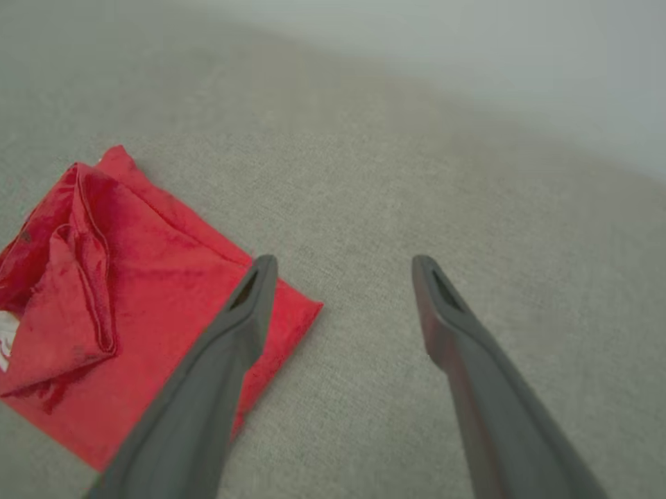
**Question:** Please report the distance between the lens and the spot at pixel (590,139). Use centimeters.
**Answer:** 39.6 cm

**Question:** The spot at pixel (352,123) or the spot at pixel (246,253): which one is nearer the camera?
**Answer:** the spot at pixel (246,253)

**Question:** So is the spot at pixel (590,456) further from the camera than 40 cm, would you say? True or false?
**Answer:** false

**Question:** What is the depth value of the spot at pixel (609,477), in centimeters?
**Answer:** 19.7 cm

